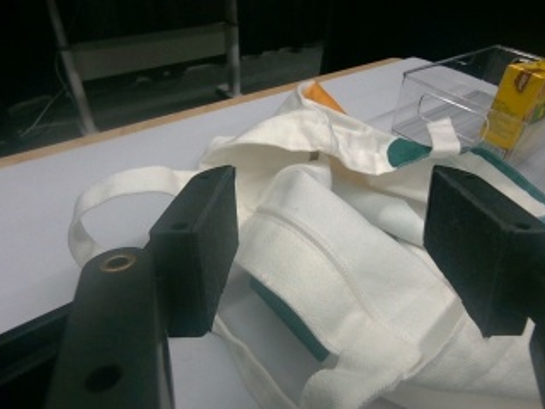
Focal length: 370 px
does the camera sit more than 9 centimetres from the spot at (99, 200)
yes

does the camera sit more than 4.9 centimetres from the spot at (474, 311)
yes

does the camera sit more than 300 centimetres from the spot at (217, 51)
no

